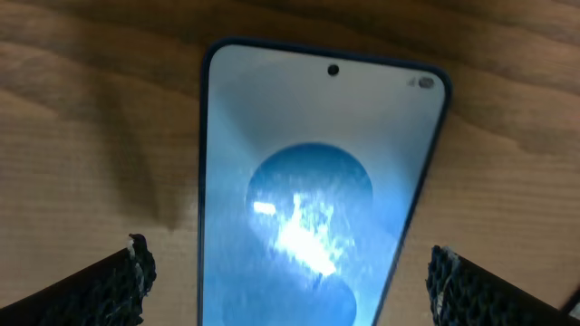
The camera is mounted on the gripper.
left-right and up-down from the gripper axis to the phone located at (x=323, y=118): right: 0.4in; up: 1.7in
the phone ahead of fingertips along the gripper's pointing direction: 0.9in
